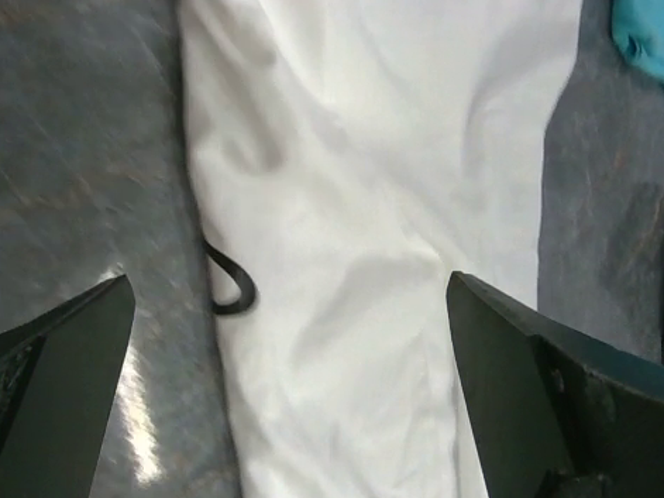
Prompt: checking depth order, the white shirt near (386, 160) or the point at (81, 486) nearer the camera? Use a full sentence.
Response: Looking at the white shirt near (386, 160) and the point at (81, 486), the camera sits closer to the point at (81, 486).

Prompt: Need depth of the point at (188, 168) from the camera. Use a full sentence.
Response: The estimated depth of the point at (188, 168) from the camera is 21.9 centimetres.

Prompt: Which is nearer to us in this shot, the point at (152, 161) or the point at (540, 83)? Use a full sentence.
Response: Comparing the point at (152, 161) with the point at (540, 83), the nearer to the camera is the point at (152, 161).

Prompt: The point at (663, 336) is how far from the camera? Use a full sentence.
Response: The range from the camera to the point at (663, 336) is 61.3 centimetres.

